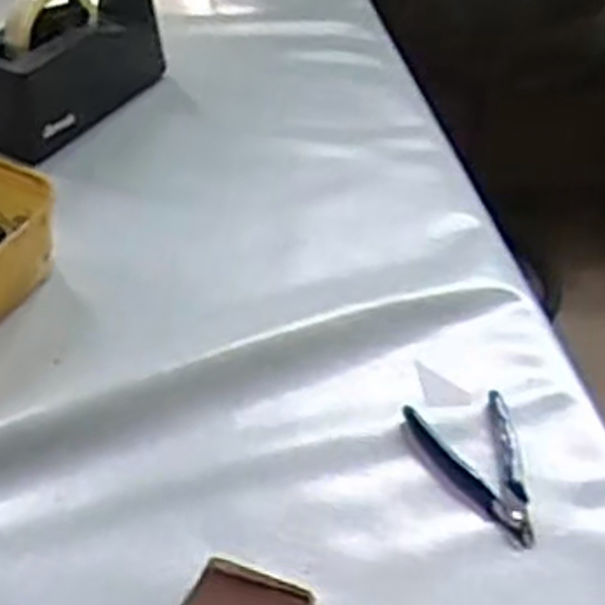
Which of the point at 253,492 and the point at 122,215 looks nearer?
the point at 253,492

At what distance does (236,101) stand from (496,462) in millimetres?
504

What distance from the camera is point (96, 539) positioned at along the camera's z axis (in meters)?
0.628

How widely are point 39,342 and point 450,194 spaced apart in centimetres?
39.2

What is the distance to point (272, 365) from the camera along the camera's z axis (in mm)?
747

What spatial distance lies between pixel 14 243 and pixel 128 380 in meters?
0.134

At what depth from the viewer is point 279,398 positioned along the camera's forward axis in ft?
2.371

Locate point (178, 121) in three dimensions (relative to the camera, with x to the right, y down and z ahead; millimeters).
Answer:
(-120, -175, 1012)

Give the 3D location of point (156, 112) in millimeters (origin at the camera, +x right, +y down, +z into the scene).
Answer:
(-143, -185, 1020)

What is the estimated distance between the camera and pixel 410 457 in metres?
0.699

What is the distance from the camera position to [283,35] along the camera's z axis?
1.159 metres

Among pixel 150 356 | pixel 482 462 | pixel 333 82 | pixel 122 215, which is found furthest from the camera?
pixel 333 82

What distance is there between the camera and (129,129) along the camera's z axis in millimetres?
986

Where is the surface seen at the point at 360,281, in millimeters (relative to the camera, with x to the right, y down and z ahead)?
(44, -16, 822)

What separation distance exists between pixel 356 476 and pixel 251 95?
503 millimetres

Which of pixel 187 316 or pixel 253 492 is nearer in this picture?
pixel 253 492

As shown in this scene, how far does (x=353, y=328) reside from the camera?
0.792 m

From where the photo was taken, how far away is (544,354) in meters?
0.776

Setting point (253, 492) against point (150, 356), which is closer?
point (253, 492)

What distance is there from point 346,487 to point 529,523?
0.375 feet

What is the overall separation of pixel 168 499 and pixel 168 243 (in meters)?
0.267

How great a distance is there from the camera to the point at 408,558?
0.638 m

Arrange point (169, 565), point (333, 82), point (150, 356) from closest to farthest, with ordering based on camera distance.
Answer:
point (169, 565) → point (150, 356) → point (333, 82)
